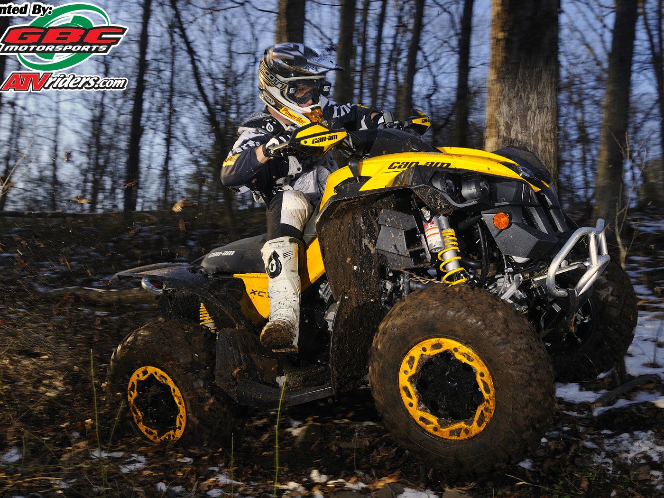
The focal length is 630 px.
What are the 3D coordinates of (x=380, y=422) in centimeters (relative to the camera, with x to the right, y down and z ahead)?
(33, 120, 432)

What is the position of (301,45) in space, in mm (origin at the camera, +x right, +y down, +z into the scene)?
(-216, -1442, 4475)

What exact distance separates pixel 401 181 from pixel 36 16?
5603 millimetres

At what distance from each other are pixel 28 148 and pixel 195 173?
19.3 ft

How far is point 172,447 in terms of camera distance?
4.22 metres

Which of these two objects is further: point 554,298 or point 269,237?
point 269,237

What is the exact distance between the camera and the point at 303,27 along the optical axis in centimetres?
793

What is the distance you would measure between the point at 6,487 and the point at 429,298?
2.52 m

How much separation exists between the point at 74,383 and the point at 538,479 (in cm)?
405

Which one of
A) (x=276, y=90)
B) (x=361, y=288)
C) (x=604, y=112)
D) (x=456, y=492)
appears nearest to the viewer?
(x=456, y=492)

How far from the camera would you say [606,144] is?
8.80 m

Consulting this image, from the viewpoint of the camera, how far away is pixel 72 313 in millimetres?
7125

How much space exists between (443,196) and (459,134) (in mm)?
7137

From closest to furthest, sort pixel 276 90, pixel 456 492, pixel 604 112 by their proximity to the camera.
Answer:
pixel 456 492
pixel 276 90
pixel 604 112

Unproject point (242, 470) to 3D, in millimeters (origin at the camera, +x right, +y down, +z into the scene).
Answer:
(-542, 1339, 3822)

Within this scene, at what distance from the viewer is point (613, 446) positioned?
352 cm

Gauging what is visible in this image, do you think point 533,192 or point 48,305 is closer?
point 533,192

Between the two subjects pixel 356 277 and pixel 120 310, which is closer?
pixel 356 277

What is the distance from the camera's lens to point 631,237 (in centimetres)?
790

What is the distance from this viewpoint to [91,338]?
21.4 ft

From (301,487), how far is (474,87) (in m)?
8.48

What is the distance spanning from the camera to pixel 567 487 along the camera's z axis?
3127 millimetres

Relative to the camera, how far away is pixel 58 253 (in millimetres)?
9007
